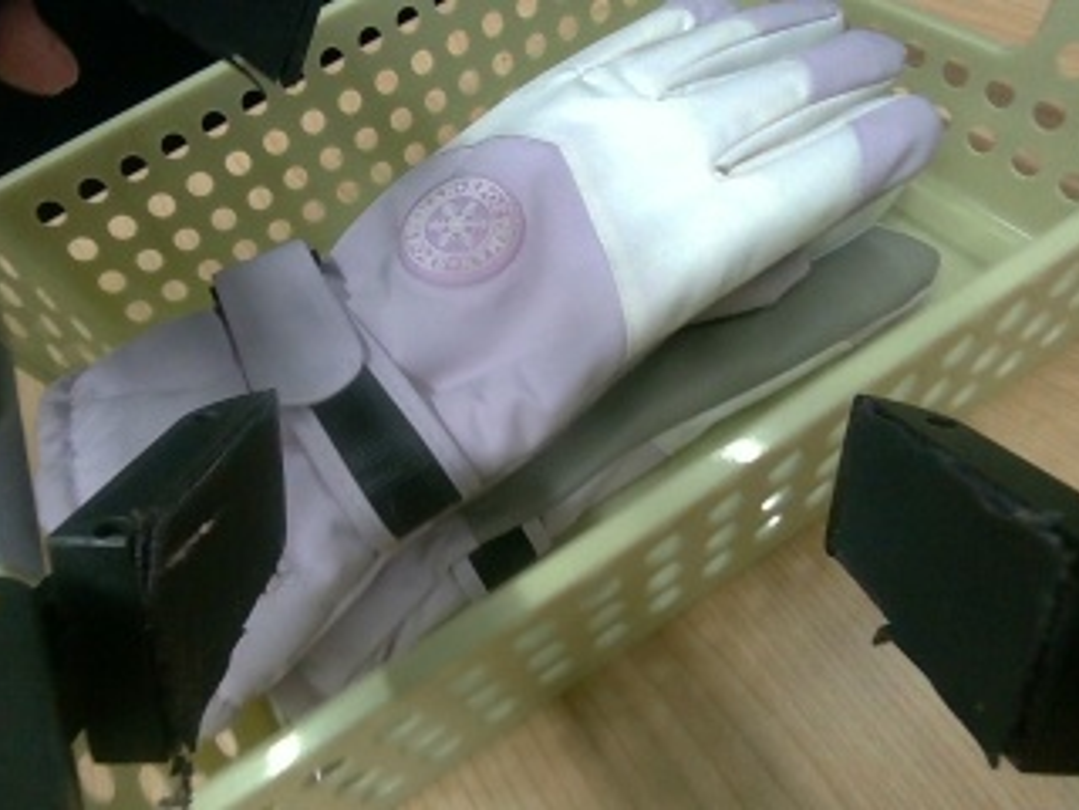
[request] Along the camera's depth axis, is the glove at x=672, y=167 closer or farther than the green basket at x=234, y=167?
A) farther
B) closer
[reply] B
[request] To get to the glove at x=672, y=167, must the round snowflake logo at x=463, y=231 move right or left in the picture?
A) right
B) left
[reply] A
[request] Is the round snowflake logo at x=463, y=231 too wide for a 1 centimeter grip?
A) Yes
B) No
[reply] A
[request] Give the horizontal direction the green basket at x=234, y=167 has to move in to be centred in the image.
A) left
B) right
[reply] B
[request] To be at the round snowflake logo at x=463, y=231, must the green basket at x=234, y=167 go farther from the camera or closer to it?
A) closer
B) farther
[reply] A
